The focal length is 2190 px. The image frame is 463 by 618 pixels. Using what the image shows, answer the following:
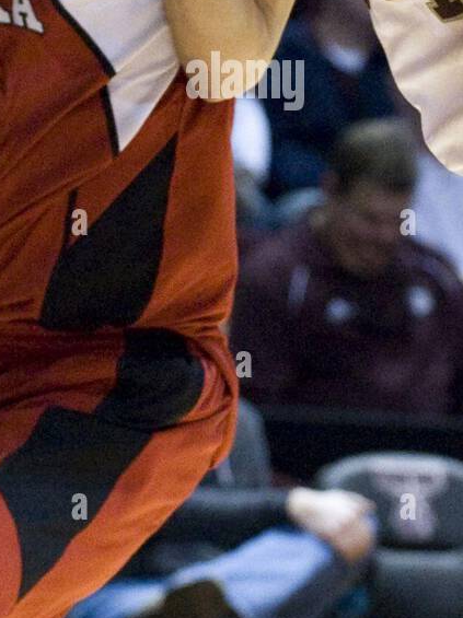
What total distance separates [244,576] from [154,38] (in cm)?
232

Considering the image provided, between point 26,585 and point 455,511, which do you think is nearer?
point 26,585

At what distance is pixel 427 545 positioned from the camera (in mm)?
6325

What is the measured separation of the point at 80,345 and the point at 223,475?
2.32 metres

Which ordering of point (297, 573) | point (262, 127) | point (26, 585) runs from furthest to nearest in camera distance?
point (262, 127) > point (297, 573) > point (26, 585)

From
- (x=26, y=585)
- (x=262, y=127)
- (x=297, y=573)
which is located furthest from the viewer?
(x=262, y=127)

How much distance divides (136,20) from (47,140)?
0.27 meters

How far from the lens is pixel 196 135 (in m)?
3.95

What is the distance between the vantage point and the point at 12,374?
3919mm

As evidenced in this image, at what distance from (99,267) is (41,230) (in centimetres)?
12

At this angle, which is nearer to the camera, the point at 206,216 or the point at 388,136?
the point at 206,216

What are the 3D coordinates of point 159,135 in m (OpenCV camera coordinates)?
(-0.13, -0.31, 3.91)

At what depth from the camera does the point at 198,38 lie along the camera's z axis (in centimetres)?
379

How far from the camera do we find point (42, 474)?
3.75 meters

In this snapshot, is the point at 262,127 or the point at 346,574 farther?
the point at 262,127

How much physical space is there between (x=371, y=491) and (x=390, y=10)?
2435mm

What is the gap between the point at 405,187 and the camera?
657cm

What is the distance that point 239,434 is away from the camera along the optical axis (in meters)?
6.12

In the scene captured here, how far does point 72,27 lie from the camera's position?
12.6ft

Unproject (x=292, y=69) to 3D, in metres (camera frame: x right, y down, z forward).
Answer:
(0.21, -0.83, 7.53)

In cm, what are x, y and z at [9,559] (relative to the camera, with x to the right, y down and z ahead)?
(-37, 41, 368)

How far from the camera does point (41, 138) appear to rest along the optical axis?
3.87 meters

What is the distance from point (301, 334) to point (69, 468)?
9.44 feet
